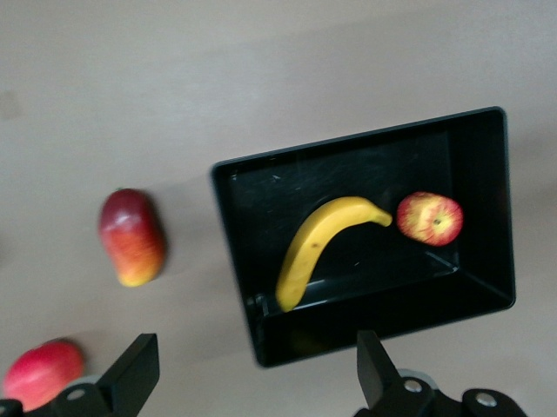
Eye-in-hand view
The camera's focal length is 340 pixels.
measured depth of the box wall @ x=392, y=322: 417 millimeters
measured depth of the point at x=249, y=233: 454 millimeters
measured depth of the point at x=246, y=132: 428 millimeters
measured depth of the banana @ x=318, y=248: 429 millimeters
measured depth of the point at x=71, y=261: 437 millimeters
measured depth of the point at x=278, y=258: 467 millimeters
